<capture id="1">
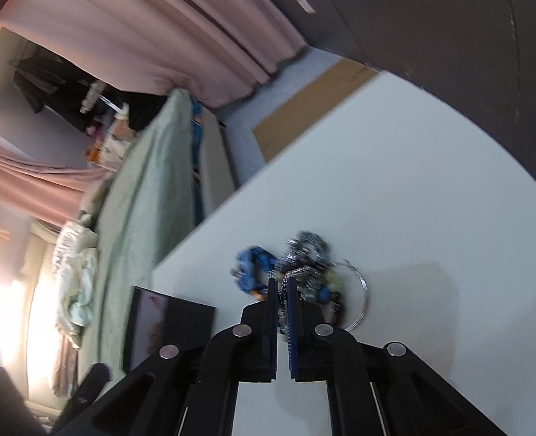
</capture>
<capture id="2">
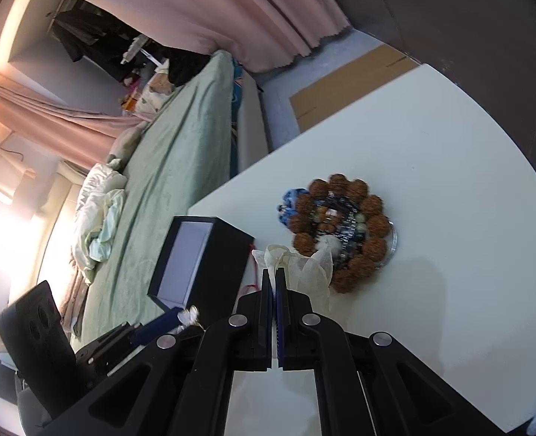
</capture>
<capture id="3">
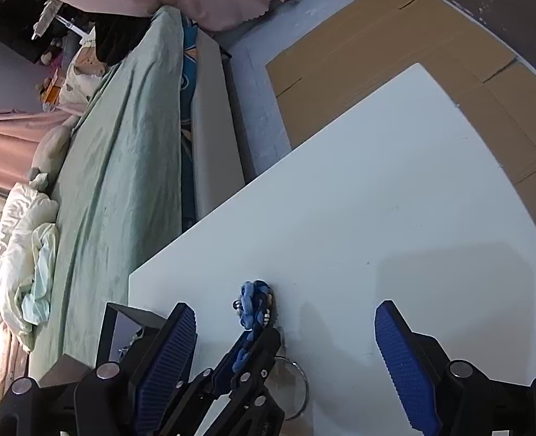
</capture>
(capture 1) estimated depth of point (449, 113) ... 0.138 meters
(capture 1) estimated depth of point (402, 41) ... 0.496 meters
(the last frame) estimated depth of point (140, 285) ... 0.411 meters
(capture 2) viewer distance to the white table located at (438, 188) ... 0.150 meters
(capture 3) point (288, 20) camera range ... 1.278 meters
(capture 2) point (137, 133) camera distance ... 1.517 meters
